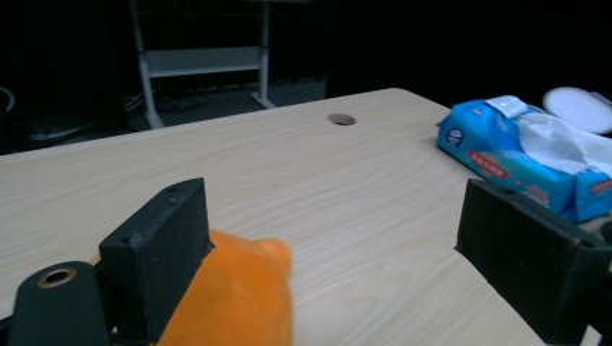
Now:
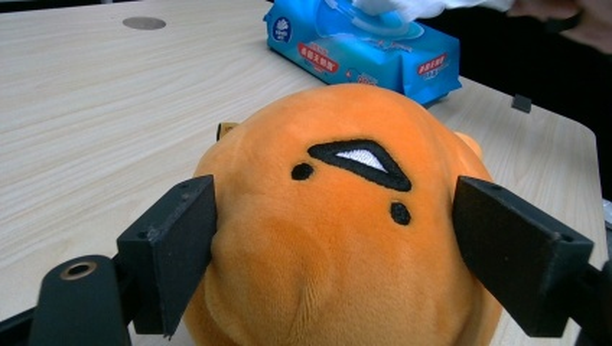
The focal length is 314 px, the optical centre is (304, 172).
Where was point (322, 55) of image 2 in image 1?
[493, 163]
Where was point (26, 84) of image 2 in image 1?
[290, 168]
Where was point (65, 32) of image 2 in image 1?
[296, 127]
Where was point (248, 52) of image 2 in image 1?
[422, 149]
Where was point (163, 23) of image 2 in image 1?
[353, 120]
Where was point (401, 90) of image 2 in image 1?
[573, 204]
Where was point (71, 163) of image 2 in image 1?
[334, 230]
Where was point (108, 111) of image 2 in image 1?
[342, 194]
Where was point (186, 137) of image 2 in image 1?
[398, 221]
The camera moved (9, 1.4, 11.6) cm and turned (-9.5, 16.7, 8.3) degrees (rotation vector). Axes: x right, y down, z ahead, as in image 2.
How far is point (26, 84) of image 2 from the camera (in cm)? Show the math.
Match in image 1: (290, 168)
Lens distortion: small
Without the rotation = (290, 168) rotated by (9.5, -16.7, -8.3) degrees = (189, 123)
Disparity in x = 189 - 26 = 163 px
Pixels from centre = 189 - 304 = -115 px
Depth = (focal length * move right - pixels from centre * move ahead) / disparity = (314 * 9 - (-115) * 11.6) / 163 = (2826 - (-1334)) / 163 = 4160 / 163 = 25.5 cm
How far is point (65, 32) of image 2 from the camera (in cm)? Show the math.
Match in image 1: (296, 127)
Lens distortion: small
Without the rotation = (296, 127) rotated by (9.5, -16.7, -8.3) degrees = (188, 77)
Disparity in x = 188 - 65 = 123 px
Pixels from centre = 188 - 304 = -116 px
Depth = (focal length * move right - pixels from centre * move ahead) / disparity = (314 * 9 - (-116) * 11.6) / 123 = (2826 - (-1345.6)) / 123 = 4171.6 / 123 = 33.9 cm
